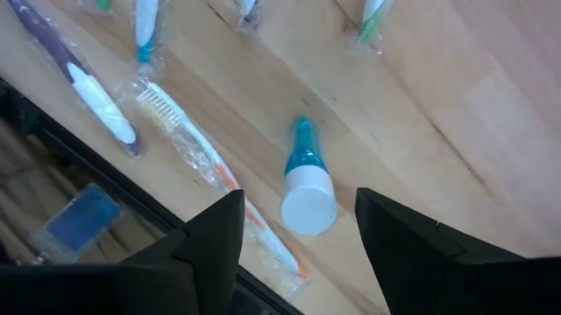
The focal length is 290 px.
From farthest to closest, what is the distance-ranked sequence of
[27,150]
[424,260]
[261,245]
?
[27,150], [261,245], [424,260]

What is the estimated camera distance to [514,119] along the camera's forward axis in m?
0.186

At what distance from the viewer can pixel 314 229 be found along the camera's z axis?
115 millimetres

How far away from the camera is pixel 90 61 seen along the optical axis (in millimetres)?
183

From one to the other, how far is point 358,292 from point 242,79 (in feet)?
0.680

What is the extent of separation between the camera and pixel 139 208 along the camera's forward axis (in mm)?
223

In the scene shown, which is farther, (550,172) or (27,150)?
(27,150)

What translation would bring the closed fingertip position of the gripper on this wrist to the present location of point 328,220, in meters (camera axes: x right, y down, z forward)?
(0.009, 0.007, 0.004)

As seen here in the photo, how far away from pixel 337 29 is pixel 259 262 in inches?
7.40

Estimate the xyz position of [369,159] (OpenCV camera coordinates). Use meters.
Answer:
(0.063, 0.003, 0.200)

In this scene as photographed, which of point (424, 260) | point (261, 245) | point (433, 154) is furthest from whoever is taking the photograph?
point (261, 245)

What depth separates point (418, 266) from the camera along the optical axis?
6.9 centimetres

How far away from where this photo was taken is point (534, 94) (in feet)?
0.588

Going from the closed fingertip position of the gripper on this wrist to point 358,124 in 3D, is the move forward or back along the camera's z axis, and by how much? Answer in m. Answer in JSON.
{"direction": "forward", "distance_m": 0.081}

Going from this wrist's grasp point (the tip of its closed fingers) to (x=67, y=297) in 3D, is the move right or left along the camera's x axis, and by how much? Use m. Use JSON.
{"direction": "left", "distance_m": 0.036}

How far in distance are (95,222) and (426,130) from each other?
44.9 centimetres

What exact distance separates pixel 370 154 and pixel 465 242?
136 millimetres

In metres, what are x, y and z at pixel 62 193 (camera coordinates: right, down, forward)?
(-0.321, 0.058, 0.416)

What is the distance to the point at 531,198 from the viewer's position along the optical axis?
20.8 cm

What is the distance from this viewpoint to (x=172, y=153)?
0.204m

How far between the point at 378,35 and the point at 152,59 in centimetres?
14.1

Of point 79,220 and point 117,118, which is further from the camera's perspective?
point 79,220

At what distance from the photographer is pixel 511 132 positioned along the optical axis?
0.189 metres

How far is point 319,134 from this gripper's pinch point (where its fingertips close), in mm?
92

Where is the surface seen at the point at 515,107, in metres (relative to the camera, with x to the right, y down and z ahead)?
(0.154, -0.031, 0.182)

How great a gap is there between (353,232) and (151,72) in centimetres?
18.7

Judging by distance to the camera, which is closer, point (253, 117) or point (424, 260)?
point (424, 260)
